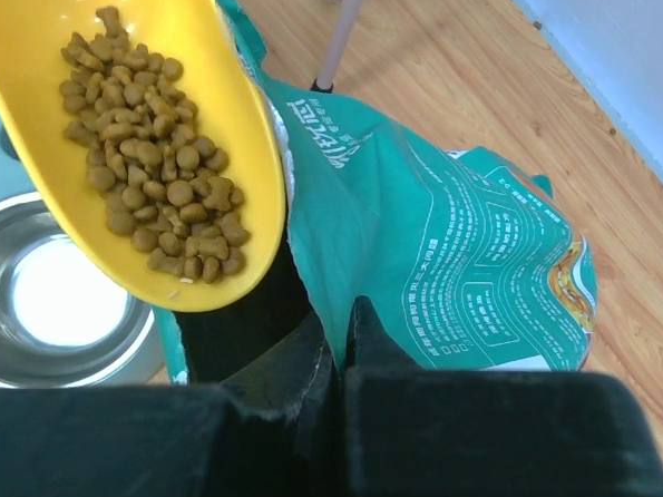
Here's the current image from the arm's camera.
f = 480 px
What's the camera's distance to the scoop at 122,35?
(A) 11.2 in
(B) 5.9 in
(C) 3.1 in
(B) 5.9 in
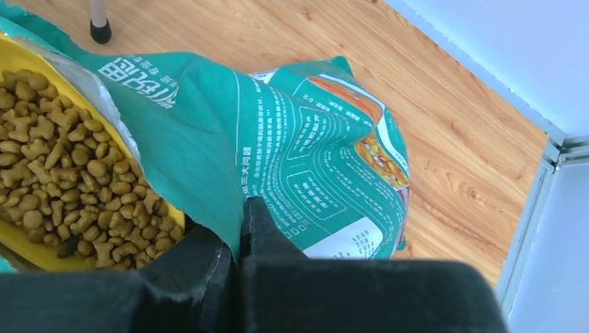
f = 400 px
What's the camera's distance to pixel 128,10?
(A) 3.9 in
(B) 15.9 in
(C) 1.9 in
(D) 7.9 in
(B) 15.9 in
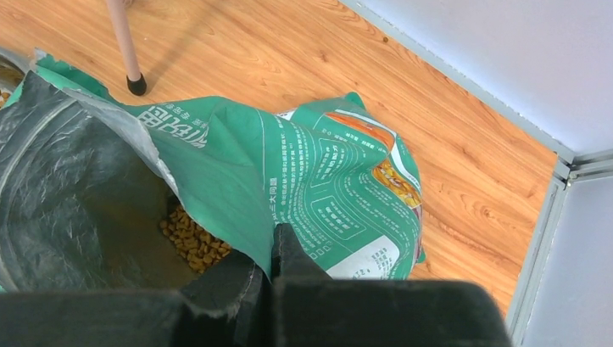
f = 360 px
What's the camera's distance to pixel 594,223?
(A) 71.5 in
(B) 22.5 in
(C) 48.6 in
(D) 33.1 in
(B) 22.5 in
